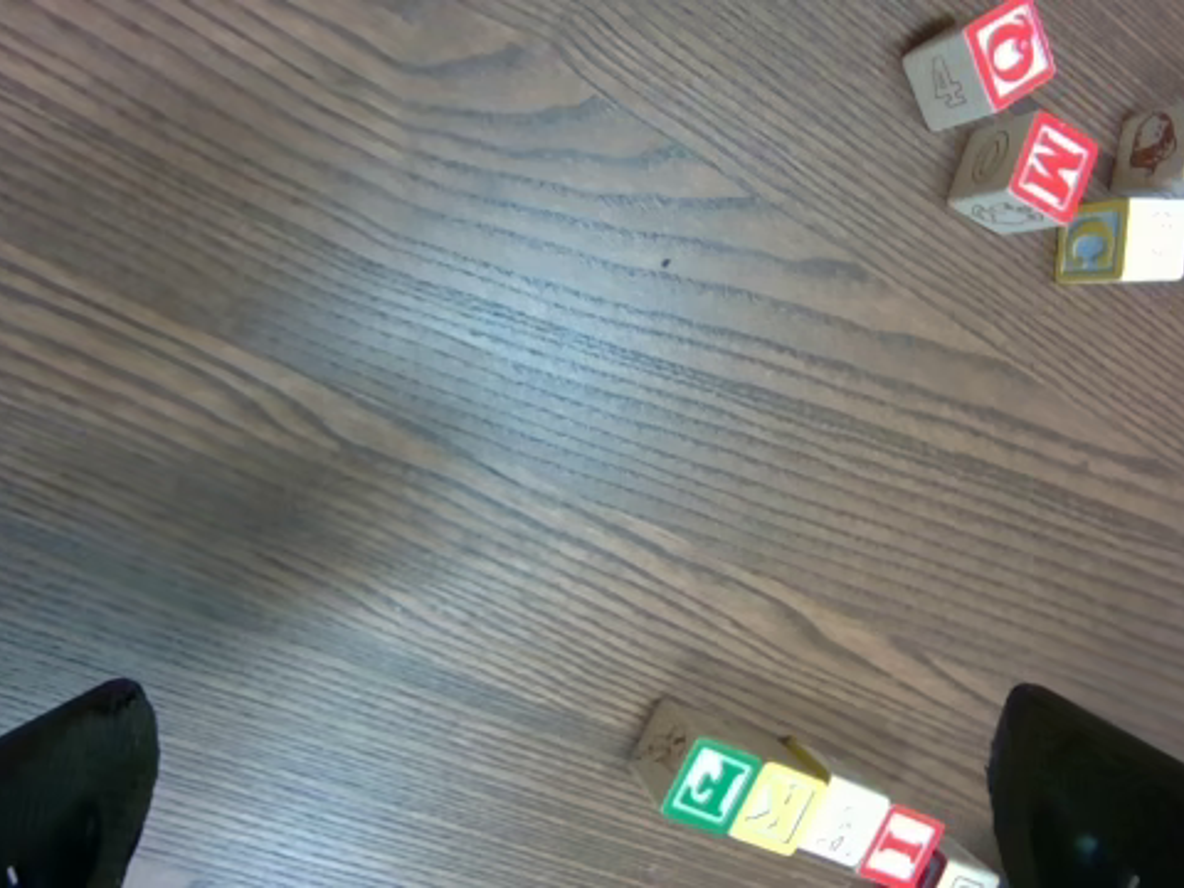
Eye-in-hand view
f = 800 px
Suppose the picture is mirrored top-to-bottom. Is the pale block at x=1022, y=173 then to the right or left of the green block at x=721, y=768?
right

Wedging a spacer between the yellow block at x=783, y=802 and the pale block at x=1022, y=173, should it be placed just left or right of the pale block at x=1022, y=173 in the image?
left

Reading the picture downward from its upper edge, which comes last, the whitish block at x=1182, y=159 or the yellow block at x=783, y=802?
the yellow block

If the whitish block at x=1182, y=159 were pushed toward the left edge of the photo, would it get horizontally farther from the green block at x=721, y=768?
no

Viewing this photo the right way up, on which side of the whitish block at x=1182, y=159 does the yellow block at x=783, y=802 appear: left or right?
left

